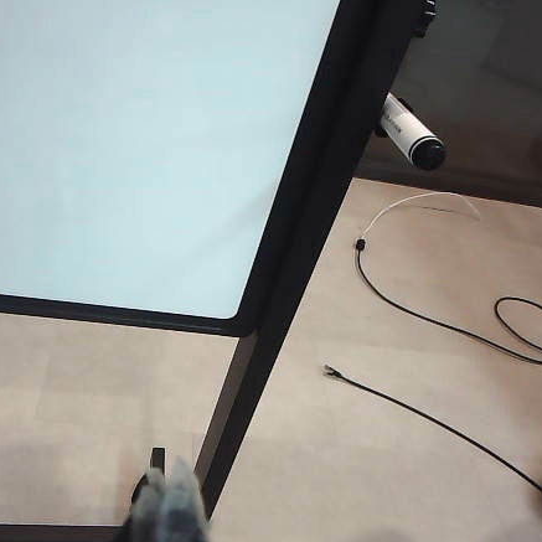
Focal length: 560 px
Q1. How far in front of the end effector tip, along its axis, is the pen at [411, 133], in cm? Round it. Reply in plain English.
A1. The axial distance from the jaws to the pen at [411, 133] is 21 cm.

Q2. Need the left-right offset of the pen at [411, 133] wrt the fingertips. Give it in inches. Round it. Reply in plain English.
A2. Lining my fingers up with the pen at [411, 133] takes a sideways move of 4 in to the right.

